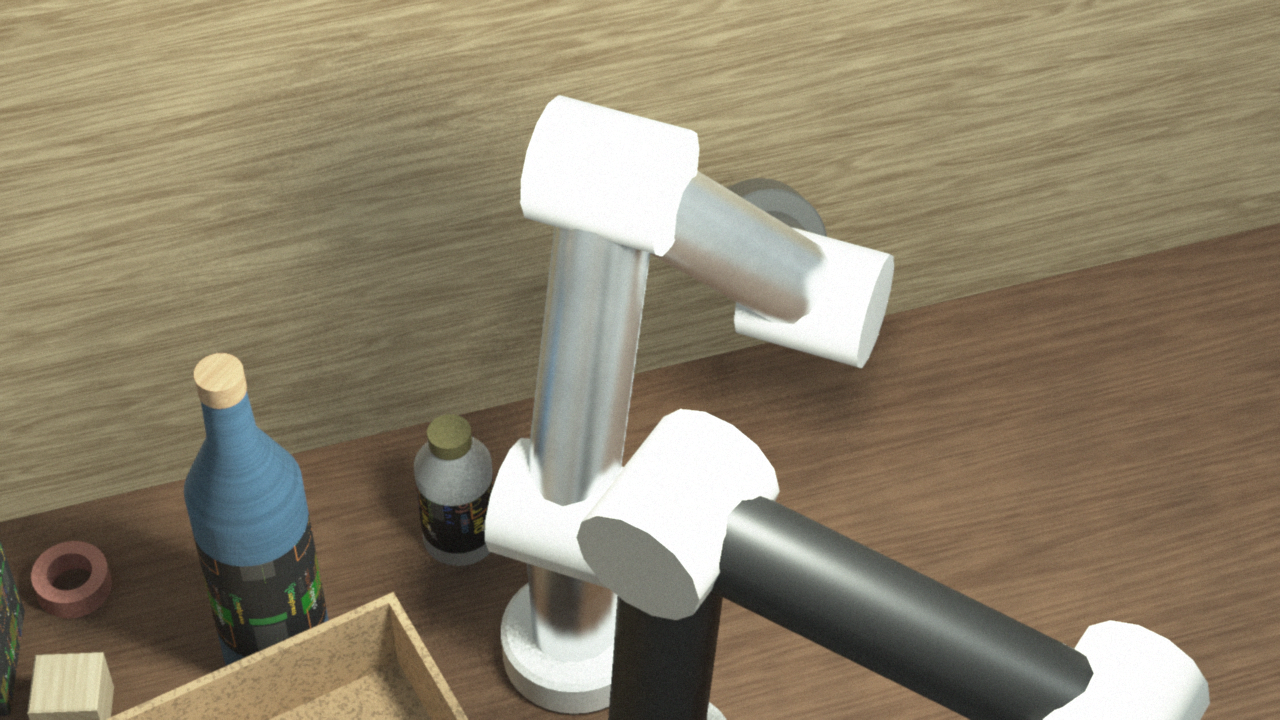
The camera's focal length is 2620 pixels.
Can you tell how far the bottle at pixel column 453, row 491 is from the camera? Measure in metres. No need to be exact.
1.8

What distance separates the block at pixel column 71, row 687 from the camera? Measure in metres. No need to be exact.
1.8

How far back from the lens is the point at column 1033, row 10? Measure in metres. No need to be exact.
2.2

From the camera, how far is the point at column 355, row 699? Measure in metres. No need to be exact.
1.8

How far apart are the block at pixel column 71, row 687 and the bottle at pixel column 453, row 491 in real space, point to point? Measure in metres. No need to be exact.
0.3

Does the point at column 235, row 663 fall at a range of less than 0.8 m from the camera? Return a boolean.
False

